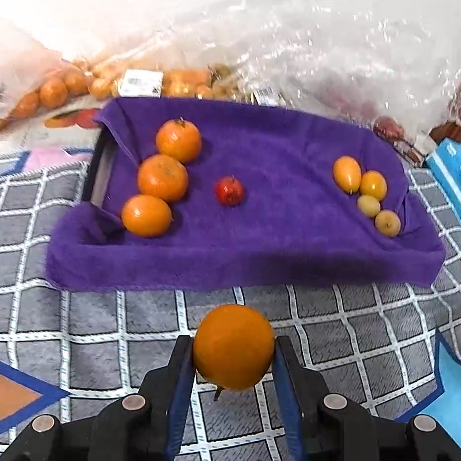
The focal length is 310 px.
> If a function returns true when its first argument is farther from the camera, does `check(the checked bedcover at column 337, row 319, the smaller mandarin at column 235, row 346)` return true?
yes
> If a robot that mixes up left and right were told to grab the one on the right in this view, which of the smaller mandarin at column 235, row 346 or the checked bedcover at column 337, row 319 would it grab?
the smaller mandarin
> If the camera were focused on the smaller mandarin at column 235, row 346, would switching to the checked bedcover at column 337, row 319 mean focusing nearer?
no
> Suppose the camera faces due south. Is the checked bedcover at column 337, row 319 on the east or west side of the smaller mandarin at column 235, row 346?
west
